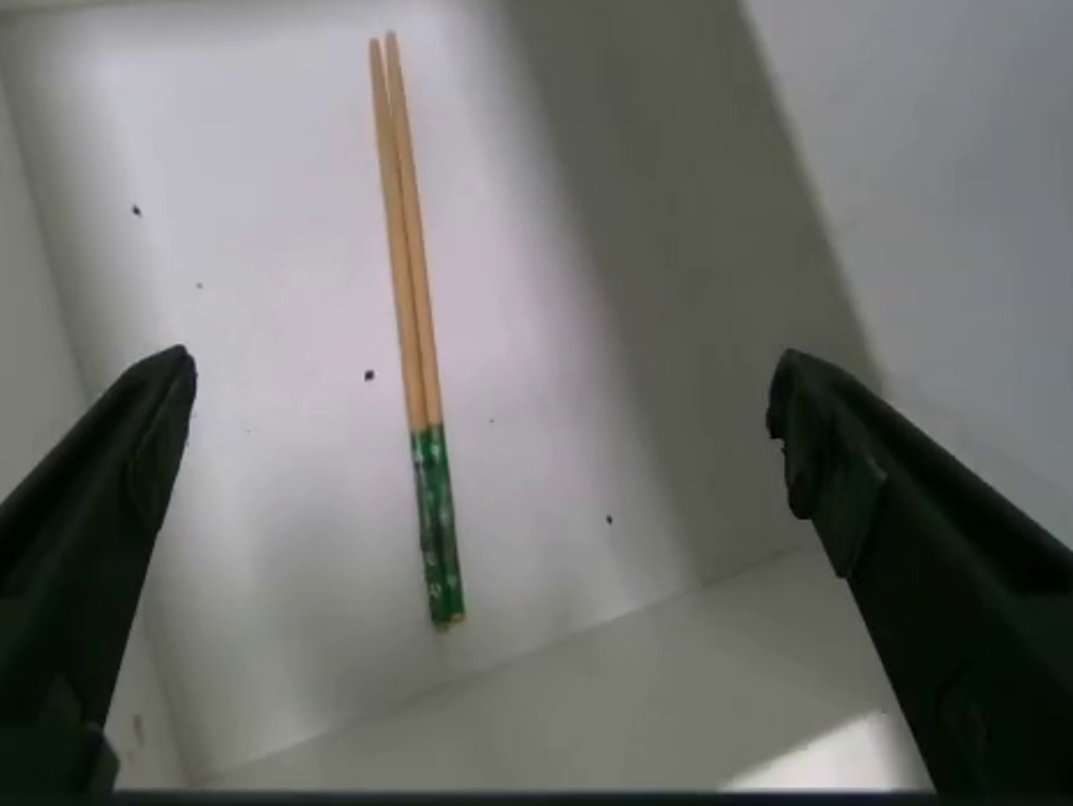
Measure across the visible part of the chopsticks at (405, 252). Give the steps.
Physical size ~ 24.2 cm
Edges: (382, 36), (447, 623)
Apparent size = sqrt((447 - 382)**2 + (623 - 36)**2) = 591 px
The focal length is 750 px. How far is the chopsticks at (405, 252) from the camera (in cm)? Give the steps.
Depth = focal length * physical size / apparent size = 750 * 24.2 / 591 = 30.7 cm
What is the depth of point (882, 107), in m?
0.123
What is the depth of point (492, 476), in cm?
29.9
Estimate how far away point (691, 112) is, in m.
0.345
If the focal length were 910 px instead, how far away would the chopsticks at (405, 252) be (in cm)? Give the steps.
Depth = focal length * physical size / apparent size = 910 * 24.2 / 591 = 37.3 cm
